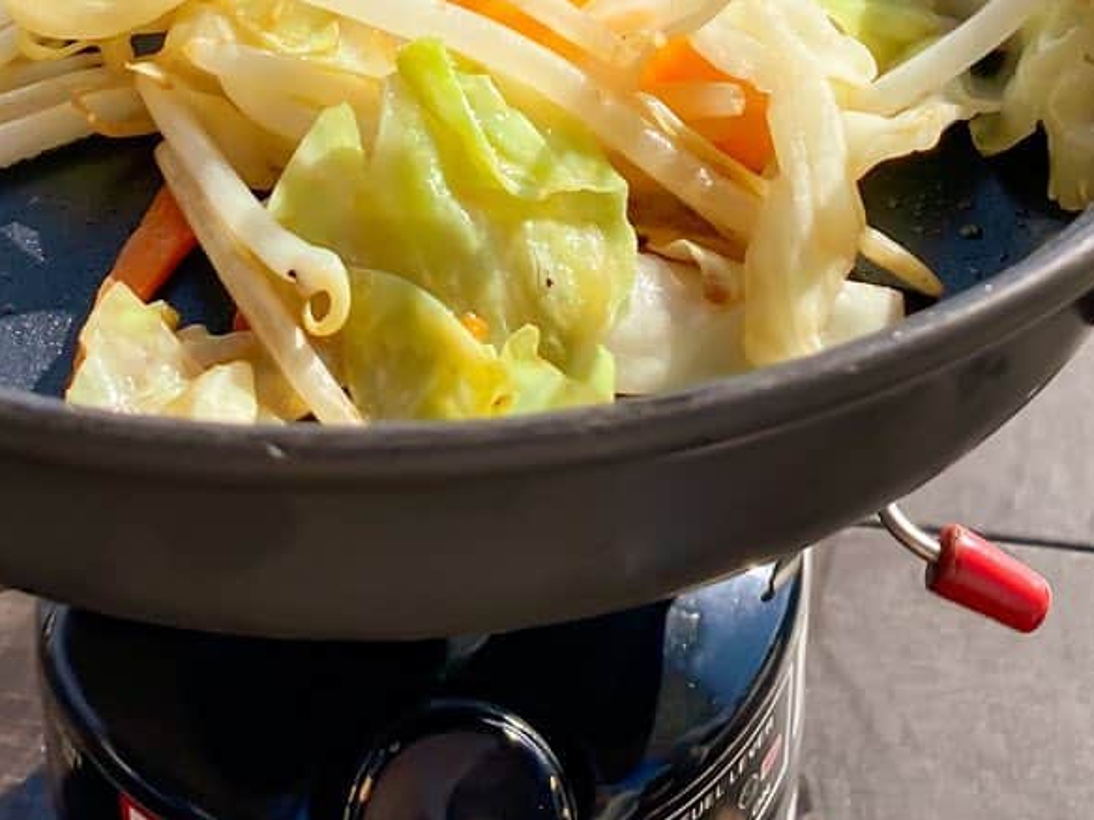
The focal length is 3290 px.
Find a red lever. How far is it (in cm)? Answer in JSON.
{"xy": [988, 581], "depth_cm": 35.2}
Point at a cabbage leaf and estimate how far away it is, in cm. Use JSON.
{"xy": [463, 248], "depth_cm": 32.0}
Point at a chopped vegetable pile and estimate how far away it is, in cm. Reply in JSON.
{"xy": [414, 36], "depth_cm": 33.7}
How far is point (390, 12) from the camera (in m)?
0.338
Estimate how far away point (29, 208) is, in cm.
35.0
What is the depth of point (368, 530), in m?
0.276
